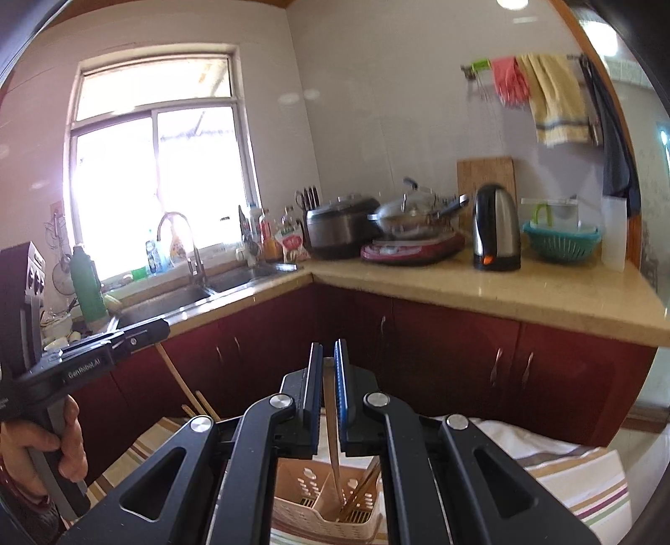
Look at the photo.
Calculate the distance from the surface at (371, 97) to the surface at (505, 284). (in cm) approximately 118.4 cm
From where the camera stands, is the surface at (371, 97) or the surface at (529, 157) closer? the surface at (529, 157)
Distance of the surface at (505, 284) from the lens? (in cm) approximately 49.6 cm
Say whether the surface at (429, 240) is located less than 56 cm from the camera that shot this. True or false? false
Would the surface at (301, 156) be farther from the viewpoint than the surface at (389, 123)? True or false? true
Guess how far the surface at (357, 250) is from the lens. (in cm) approximately 101.3 cm
